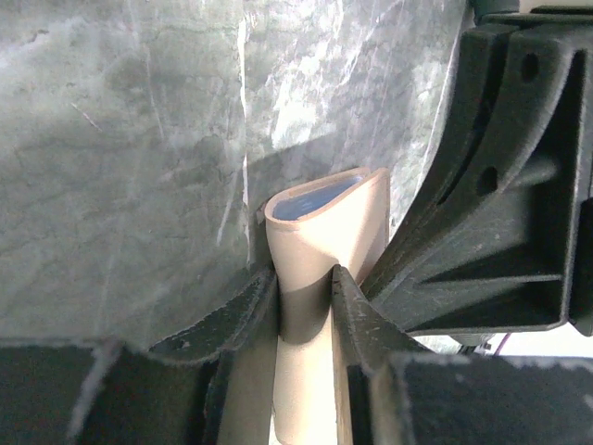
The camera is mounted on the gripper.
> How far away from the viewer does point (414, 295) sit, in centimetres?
14
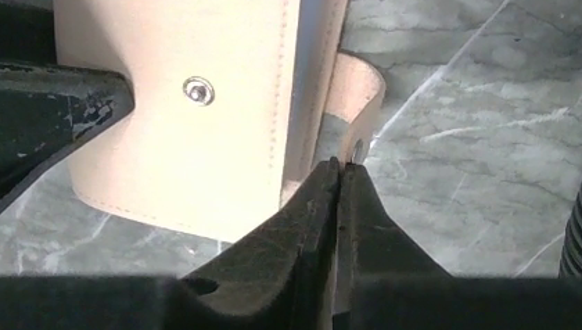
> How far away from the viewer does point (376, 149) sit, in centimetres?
20
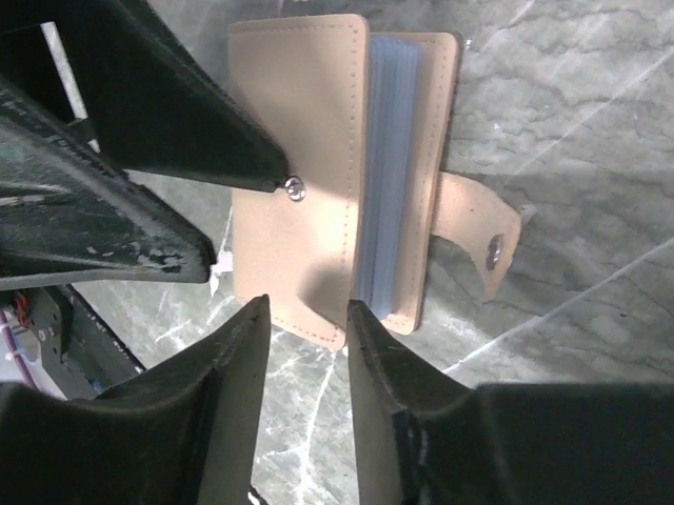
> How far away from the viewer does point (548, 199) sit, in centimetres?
13
